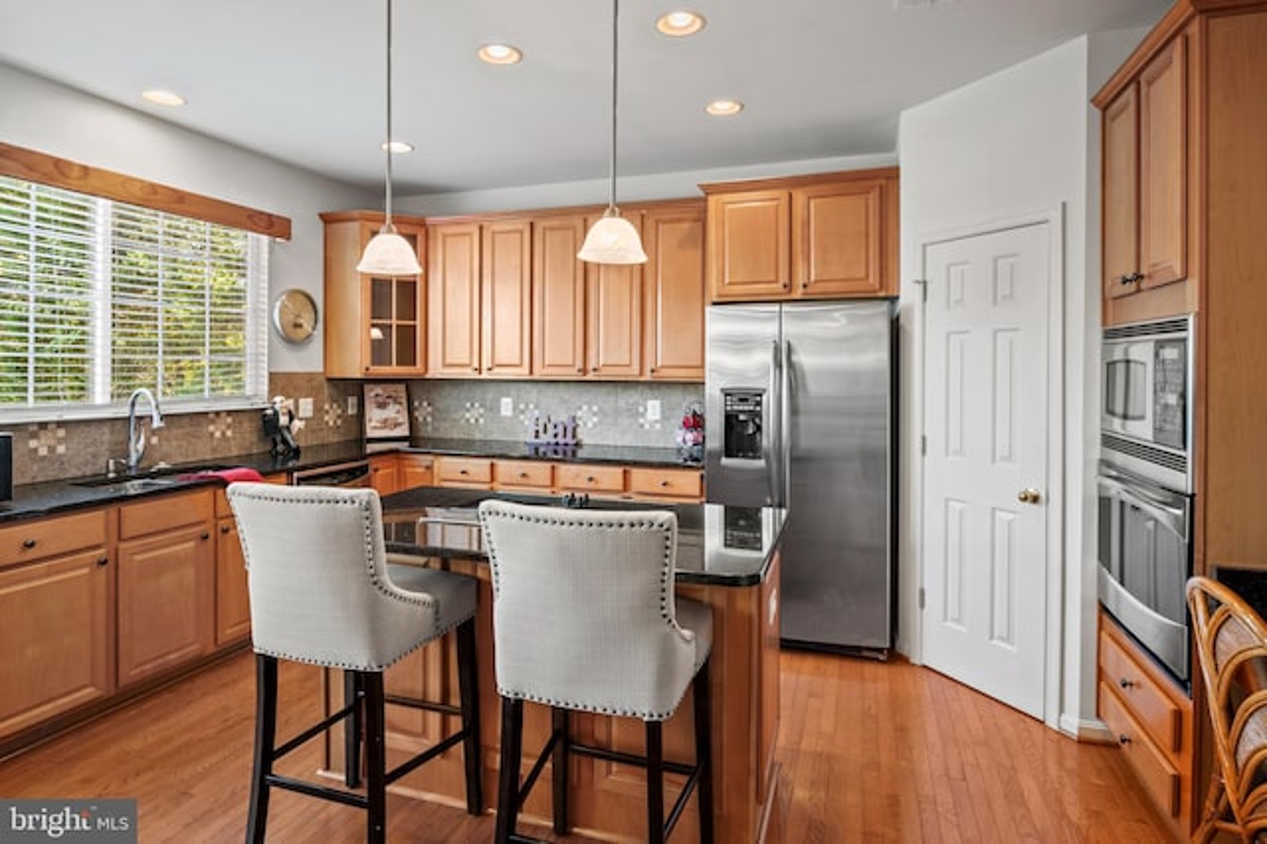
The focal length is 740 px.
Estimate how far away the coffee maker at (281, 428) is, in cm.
441.4
